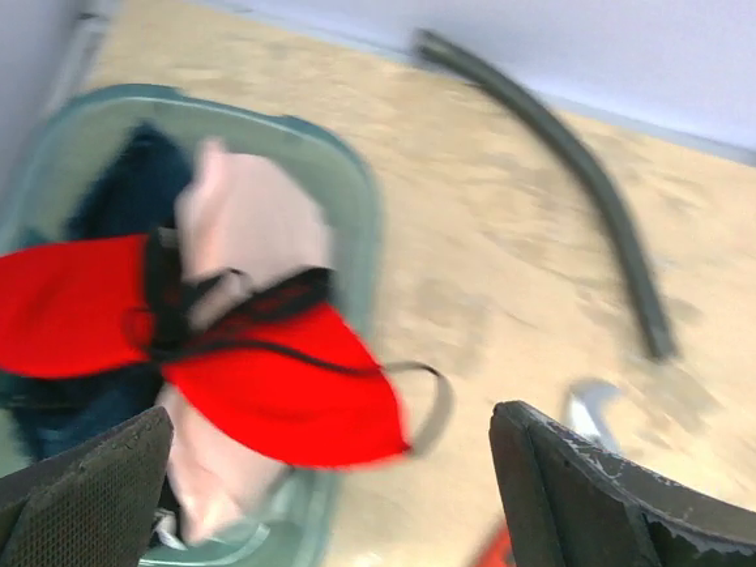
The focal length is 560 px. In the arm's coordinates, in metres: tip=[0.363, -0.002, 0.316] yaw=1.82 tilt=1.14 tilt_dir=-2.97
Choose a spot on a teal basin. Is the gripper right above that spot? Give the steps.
Teal basin: pixel (355, 221)
Where the gripper would land: (302, 454)
Offset right in the picture ≈ 0.038 m
Offset up in the picture ≈ 0.172 m
Picture right, in the arm's axes = (cos(yaw), sin(yaw)) = (cos(1.82), sin(1.82)) = (-0.247, 0.969)
Picture up, in the arm's axes = (-sin(yaw), cos(yaw)) = (-0.969, -0.247)
Move = offset right · picture right + offset up · picture up = 0.038 · (-0.247, 0.969) + 0.172 · (-0.969, -0.247) = (-0.176, -0.006) m
Target = tip + move = (0.363, -0.002) + (-0.176, -0.006) = (0.187, -0.008) m
Distance to move = √((-0.176)² + (-0.006)²) = 0.176 m
Lined up (within 0.02 m)? 0.176 ≥ 0.02, so no
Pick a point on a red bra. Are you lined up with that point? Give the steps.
Red bra: pixel (161, 340)
Where the gripper would land: (302, 454)
Offset right in the picture ≈ -0.080 m
Offset up in the picture ≈ 0.063 m
Picture right, in the arm's axes = (cos(yaw), sin(yaw)) = (cos(1.82), sin(1.82)) = (-0.247, 0.969)
Picture up, in the arm's axes = (-sin(yaw), cos(yaw)) = (-0.969, -0.247)
Move = offset right · picture right + offset up · picture up = -0.080 · (-0.247, 0.969) + 0.063 · (-0.969, -0.247) = (-0.041, -0.093) m
Target = tip + move = (0.363, -0.002) + (-0.041, -0.093) = (0.322, -0.095) m
Distance to move = √((-0.041)² + (-0.093)²) = 0.102 m
Lined up (within 0.02 m)? 0.102 ≥ 0.02, so no
